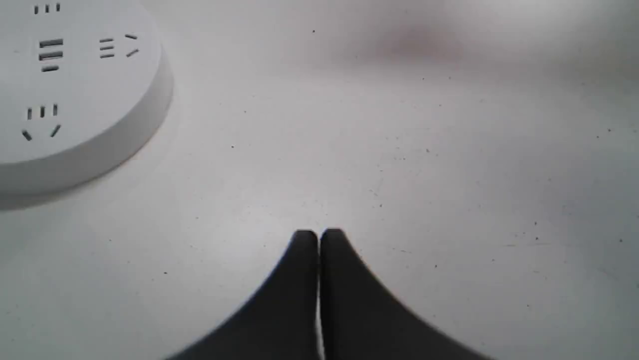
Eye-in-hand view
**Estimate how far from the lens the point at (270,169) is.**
About 261 mm.

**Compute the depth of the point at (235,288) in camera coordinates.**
About 227 mm.

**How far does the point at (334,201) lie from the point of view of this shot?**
About 251 mm.

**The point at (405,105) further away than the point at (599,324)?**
Yep.

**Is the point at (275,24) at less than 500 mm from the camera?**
Yep.

